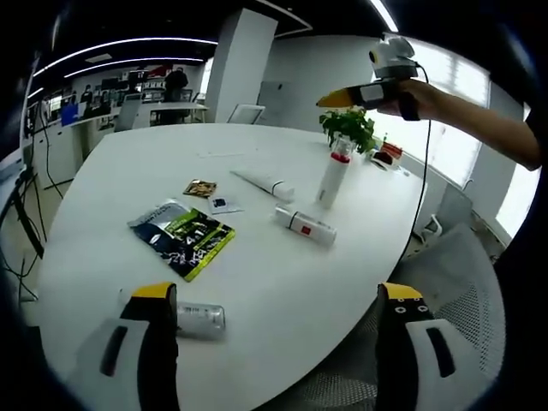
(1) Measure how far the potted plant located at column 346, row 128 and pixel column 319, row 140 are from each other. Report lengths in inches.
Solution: 13.0
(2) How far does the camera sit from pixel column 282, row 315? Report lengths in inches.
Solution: 7.4
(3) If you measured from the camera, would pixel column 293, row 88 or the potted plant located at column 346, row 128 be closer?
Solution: potted plant located at column 346, row 128
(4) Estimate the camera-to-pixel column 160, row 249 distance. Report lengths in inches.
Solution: 8.4
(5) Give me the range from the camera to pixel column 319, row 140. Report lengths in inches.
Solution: 49.2
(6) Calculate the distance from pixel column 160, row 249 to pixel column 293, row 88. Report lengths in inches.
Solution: 137.8
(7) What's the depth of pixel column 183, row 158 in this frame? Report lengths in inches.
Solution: 19.2
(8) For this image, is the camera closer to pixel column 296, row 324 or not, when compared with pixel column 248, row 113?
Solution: Yes.
